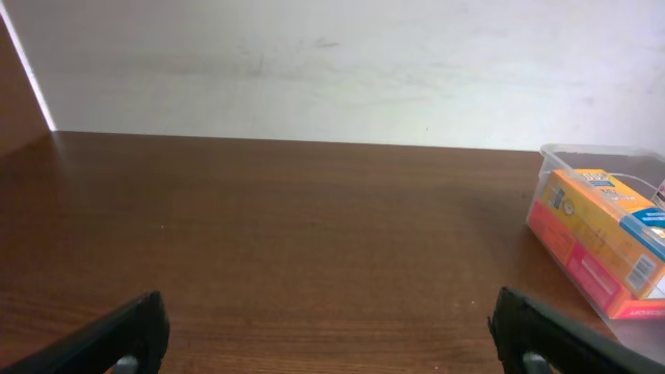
> What's the approach distance from the fingertips to the container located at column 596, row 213? No need to be exact. Tell me briefly.
About 20 cm, forward only.
> What's the approach distance from the fingertips to the box located at column 631, row 258? No need to be exact. Tell me briefly.
About 15 cm, forward only.
> how much to nudge the hand left or right for the container
No need to be exact. Tell me briefly.
It comes to 24 cm right.
> Which way should the end effector shift to line up with the box located at column 631, row 258, left or right? Tell me briefly.
The box located at column 631, row 258? right.
